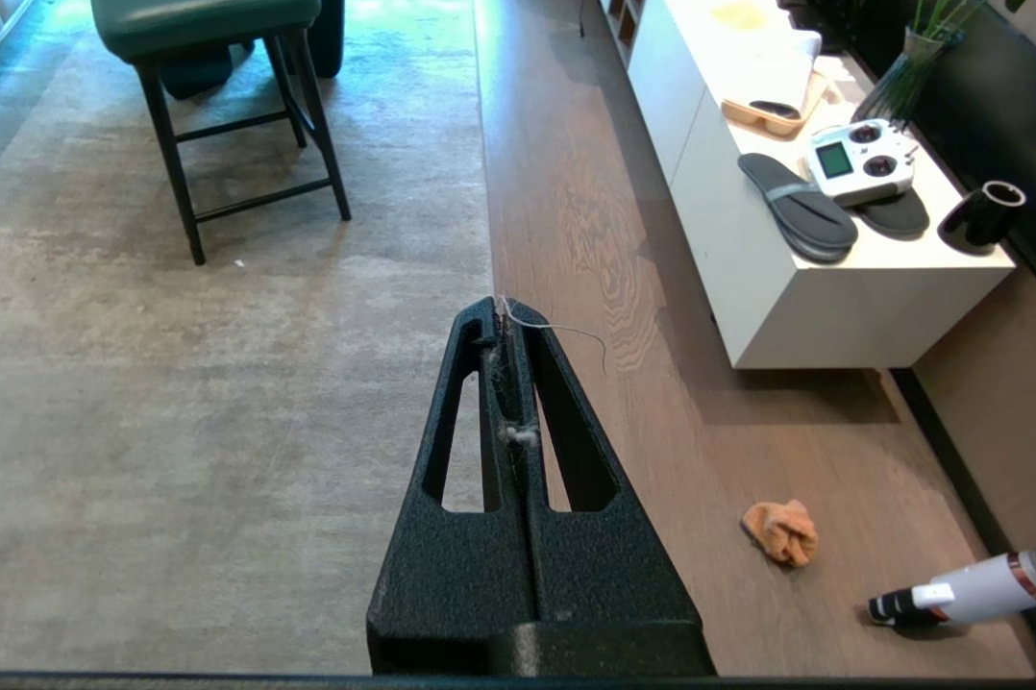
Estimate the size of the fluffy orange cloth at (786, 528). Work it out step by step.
Actual size ≈ 10.5 cm
Edge pixels: (764, 549), (806, 510)
Size in the image = √((806 − 764)² + (549 − 510)²) = 57 px
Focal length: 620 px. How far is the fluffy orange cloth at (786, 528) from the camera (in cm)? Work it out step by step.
Depth = focal length × actual size / size in the image = 620 × 10.5 / 57 = 114.2 cm
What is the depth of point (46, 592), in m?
1.110
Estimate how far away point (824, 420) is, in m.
1.336
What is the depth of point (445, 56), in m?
2.250
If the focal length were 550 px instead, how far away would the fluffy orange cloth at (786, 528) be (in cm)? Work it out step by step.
Depth = focal length × actual size / size in the image = 550 × 10.5 / 57 = 101.3 cm
